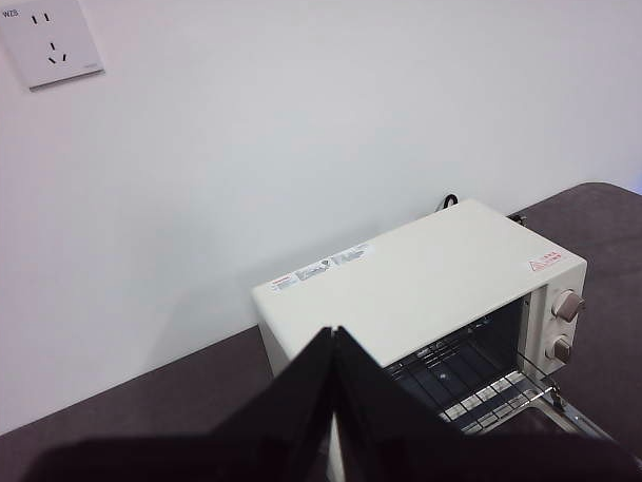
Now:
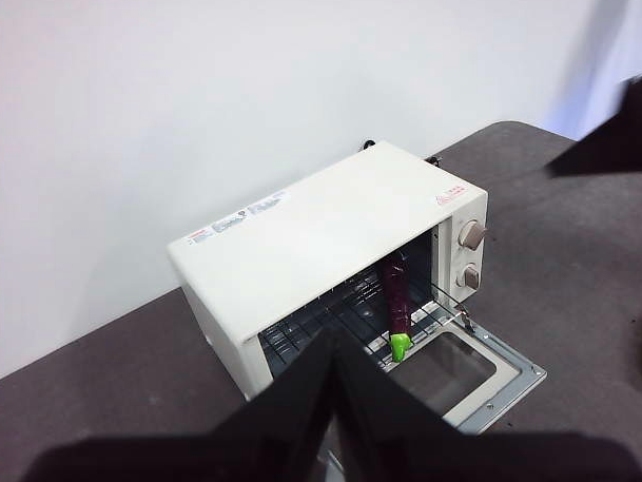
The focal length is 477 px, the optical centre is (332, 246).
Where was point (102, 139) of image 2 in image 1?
[201, 183]
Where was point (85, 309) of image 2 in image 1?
[164, 341]
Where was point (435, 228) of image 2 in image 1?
[528, 295]
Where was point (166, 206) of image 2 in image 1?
[249, 248]
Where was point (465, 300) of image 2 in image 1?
[553, 373]
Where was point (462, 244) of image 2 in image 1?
[555, 314]
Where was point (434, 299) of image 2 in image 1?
[519, 368]
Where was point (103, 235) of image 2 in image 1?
[190, 272]
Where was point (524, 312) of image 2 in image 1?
[618, 393]
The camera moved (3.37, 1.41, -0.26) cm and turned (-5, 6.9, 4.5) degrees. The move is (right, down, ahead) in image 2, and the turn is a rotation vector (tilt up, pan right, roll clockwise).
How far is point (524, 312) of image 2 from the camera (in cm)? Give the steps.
Match in image 1: (618, 393)
Lens distortion: small
Corrected for the turn = (618, 393) rotated by (5, -6.9, -4.5) degrees = (548, 322)
Parallax in x = 548 - 524 = 24 px
Pixels from centre = 548 - 332 = 216 px
Depth = (focal length * move right - pixels from centre * move ahead) / parallax = (477 * 3.37 - 216 * (-0.26)) / 24 = (1607.49 - (-56.16)) / 24 = 1663.65 / 24 = 69.3 cm
